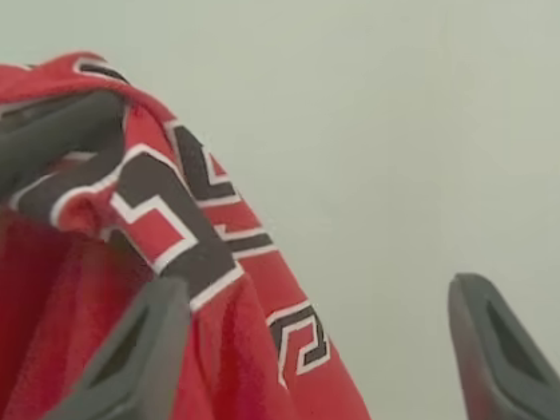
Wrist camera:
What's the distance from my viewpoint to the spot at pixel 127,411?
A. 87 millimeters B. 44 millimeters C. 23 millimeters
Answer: A.
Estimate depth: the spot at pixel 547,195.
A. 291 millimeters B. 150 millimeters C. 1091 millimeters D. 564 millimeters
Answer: D.
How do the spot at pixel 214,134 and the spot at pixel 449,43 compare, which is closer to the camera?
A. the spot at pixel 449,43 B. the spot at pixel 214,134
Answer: A.
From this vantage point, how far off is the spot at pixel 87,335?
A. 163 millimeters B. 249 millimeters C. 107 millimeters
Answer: A.
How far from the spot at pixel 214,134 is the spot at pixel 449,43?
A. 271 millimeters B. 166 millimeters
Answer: A.
